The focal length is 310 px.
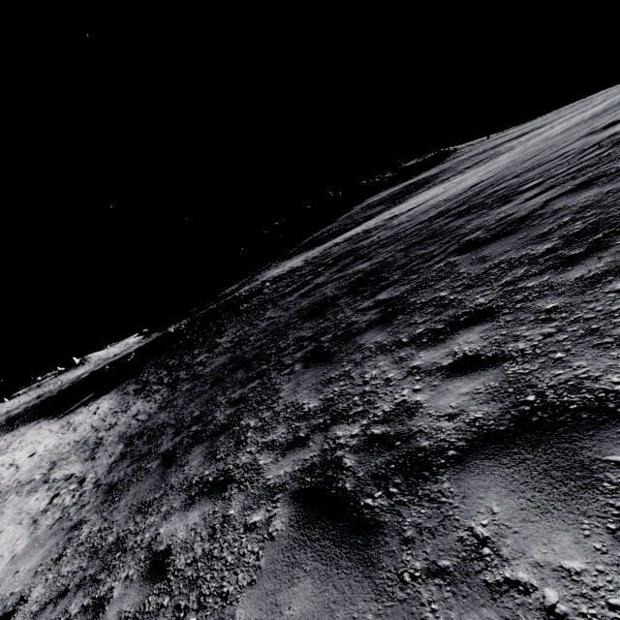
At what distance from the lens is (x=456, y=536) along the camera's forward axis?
180 centimetres

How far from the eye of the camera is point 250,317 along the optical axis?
20.8m

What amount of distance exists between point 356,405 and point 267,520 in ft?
5.24

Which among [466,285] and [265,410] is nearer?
[466,285]

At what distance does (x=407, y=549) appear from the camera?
1.92m

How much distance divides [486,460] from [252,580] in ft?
6.72

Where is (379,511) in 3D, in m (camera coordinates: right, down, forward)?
(0.51, 1.49, 2.29)

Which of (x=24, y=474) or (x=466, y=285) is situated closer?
(x=466, y=285)

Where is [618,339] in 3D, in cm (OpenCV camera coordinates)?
(230, 22, 231)

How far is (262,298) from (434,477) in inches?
907

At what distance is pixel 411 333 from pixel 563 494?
10.7 feet

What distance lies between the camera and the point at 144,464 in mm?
7957

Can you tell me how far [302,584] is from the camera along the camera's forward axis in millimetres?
2160

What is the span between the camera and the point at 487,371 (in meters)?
2.92

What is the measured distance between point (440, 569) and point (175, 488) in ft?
16.6

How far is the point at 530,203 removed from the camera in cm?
660

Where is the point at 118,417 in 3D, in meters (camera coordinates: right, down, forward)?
(-10.19, 5.70, 16.52)

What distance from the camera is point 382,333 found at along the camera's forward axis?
559 centimetres

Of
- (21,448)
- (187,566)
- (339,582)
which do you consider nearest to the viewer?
(339,582)

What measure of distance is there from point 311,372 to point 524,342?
3.90m

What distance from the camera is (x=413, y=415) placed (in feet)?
9.99

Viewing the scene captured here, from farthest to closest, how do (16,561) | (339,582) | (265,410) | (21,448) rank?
1. (21,448)
2. (16,561)
3. (265,410)
4. (339,582)

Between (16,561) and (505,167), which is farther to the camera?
(505,167)
